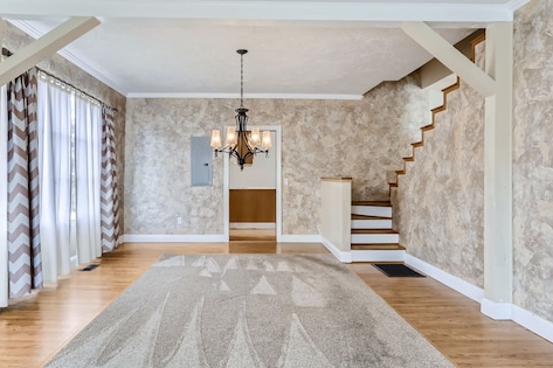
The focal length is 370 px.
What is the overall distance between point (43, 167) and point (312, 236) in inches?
177

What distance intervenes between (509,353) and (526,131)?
1.69 m

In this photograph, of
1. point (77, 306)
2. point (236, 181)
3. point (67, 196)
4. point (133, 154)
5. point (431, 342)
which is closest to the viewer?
point (431, 342)

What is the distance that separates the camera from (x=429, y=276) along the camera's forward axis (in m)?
4.57

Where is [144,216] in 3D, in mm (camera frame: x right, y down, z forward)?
(-2411, 592, 6580)

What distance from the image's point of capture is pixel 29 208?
3419mm

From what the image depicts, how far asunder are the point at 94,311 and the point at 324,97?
5.14 metres

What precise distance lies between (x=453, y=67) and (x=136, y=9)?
279 cm

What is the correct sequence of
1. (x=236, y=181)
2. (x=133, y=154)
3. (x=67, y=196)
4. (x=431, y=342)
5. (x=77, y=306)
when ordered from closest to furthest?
1. (x=431, y=342)
2. (x=77, y=306)
3. (x=67, y=196)
4. (x=133, y=154)
5. (x=236, y=181)

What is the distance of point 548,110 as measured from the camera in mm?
2850

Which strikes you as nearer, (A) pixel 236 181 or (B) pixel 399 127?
(B) pixel 399 127

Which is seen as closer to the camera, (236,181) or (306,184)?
(306,184)

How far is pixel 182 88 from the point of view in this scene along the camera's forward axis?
6.16 meters

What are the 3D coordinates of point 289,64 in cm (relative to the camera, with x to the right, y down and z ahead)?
(16, -160, 492)

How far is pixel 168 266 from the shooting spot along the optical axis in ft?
15.4

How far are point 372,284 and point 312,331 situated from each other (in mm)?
1579

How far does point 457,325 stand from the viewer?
3.05 metres

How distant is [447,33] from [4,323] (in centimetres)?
496

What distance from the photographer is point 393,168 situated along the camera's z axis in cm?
683

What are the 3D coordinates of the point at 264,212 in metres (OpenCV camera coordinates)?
(-0.31, 0.69, 9.18)

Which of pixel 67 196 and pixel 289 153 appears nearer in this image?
pixel 67 196

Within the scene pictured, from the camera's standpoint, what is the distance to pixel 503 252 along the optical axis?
3244 mm

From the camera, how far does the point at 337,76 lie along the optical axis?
5.53 m
